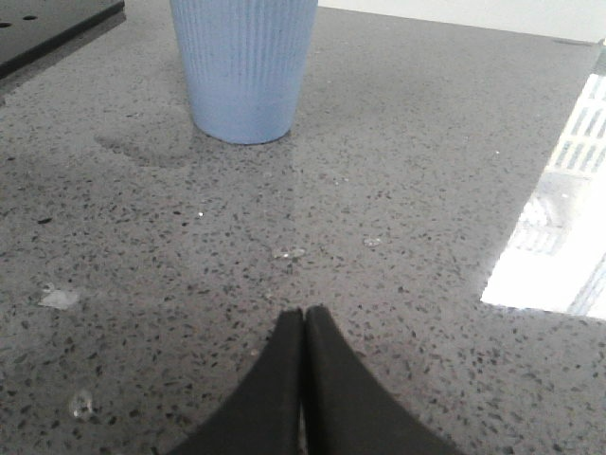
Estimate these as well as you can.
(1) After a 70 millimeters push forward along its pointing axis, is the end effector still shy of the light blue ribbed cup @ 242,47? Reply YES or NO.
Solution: YES
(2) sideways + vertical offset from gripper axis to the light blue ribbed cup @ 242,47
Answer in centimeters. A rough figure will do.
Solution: left by 3 centimeters, up by 7 centimeters
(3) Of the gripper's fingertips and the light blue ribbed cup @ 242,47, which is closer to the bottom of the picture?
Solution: the gripper's fingertips
